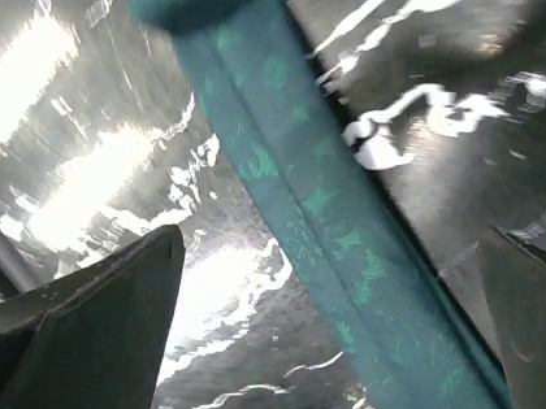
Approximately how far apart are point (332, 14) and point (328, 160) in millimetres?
54

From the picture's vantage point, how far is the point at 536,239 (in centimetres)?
16.9

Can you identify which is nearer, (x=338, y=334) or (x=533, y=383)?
(x=533, y=383)

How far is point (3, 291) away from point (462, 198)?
27.3cm

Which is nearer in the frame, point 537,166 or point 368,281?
point 537,166

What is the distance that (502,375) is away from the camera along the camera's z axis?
0.630 feet

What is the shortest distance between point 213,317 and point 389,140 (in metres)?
0.126

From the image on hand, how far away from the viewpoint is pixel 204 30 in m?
0.191

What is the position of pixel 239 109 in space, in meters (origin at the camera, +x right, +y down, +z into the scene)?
(-0.013, -0.038, 0.203)

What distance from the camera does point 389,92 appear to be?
176 millimetres

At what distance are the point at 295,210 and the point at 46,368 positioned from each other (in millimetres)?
132

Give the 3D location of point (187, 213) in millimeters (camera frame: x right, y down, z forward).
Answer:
(-38, 4, 238)

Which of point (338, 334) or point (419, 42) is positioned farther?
point (338, 334)

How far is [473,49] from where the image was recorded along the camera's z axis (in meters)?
0.158

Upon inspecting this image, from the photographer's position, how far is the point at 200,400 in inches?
10.89

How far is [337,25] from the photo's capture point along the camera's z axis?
17.6 cm

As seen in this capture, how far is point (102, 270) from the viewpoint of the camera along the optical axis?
114 mm
